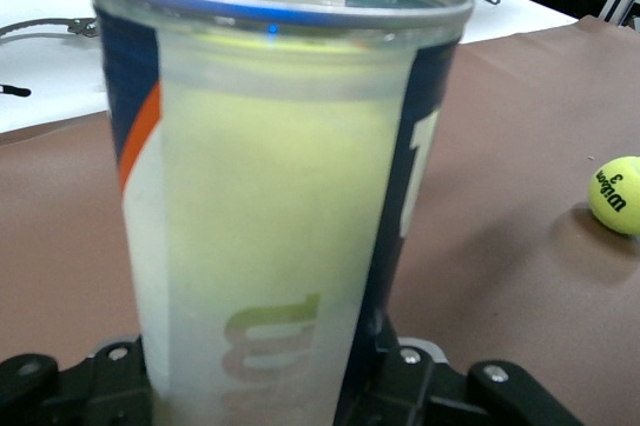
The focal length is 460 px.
Along where the gripper points, the separation between its tips and the tennis ball located at 634,188 is 20 cm.
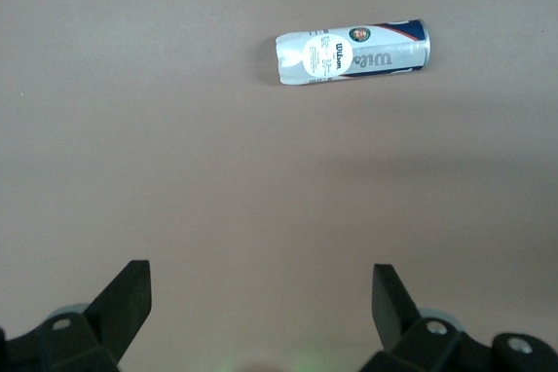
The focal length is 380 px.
Along where the gripper points, the separation between its tips and the can located at 347,53 is 37 cm.
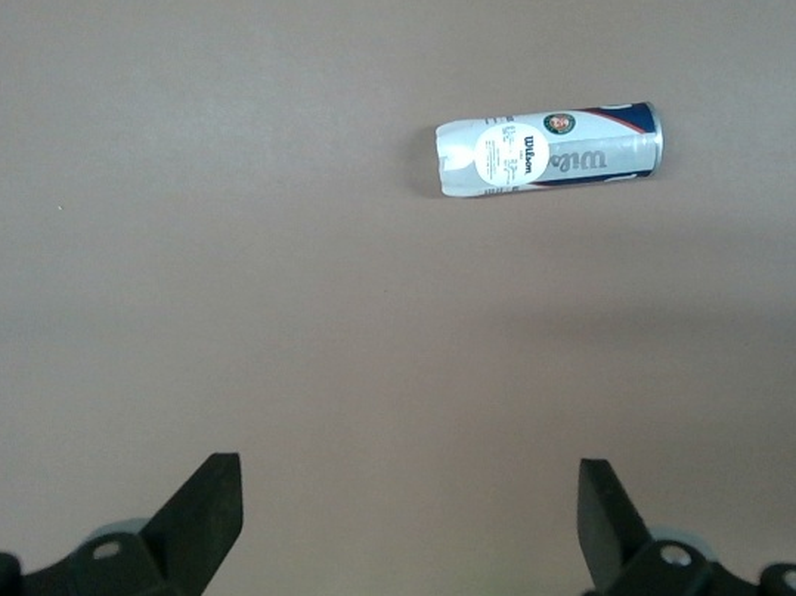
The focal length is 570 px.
Along where the gripper points, the separation between its tips and the can located at 601,143 is 39 cm.
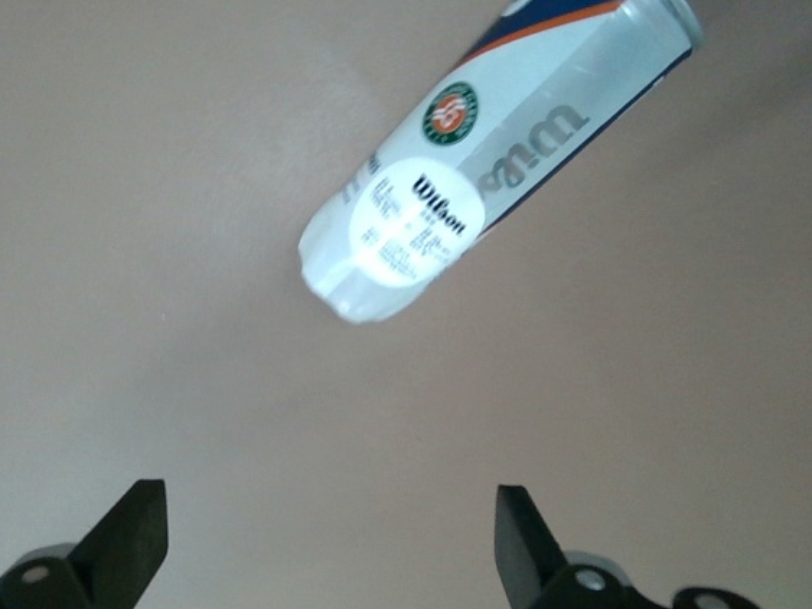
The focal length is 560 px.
Along where the gripper points, the separation between its tips and the can located at 602,25 is 7 cm.
